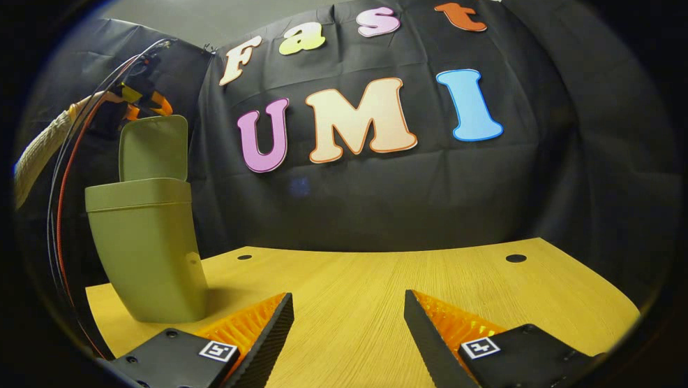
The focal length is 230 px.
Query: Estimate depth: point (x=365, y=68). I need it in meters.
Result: Looks like 0.693 meters.
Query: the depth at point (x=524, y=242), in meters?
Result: Its depth is about 0.498 meters.
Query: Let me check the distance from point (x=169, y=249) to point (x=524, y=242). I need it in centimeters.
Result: It comes to 88.3 centimeters.
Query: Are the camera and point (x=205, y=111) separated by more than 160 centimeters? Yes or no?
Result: No.
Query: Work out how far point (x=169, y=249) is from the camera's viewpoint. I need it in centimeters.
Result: I'd estimate 26.7 centimeters.
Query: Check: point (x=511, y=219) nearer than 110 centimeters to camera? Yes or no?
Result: Yes.
